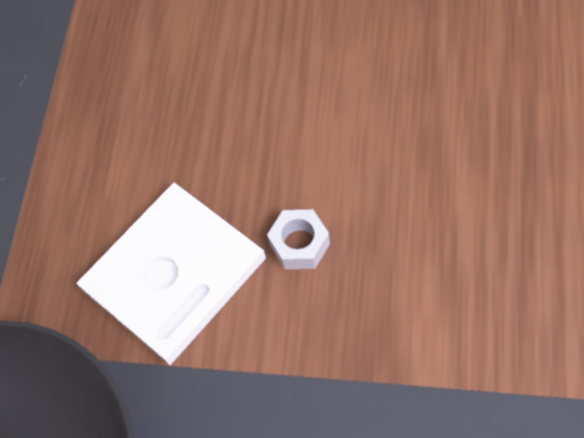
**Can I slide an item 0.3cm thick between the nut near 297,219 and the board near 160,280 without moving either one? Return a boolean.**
True

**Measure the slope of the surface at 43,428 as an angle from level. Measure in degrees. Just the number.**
2

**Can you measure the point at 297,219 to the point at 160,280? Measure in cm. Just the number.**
9.2

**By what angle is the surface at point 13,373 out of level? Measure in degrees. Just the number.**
36

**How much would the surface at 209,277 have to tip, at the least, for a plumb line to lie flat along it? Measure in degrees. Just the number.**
89

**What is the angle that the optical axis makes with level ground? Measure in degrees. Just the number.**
64

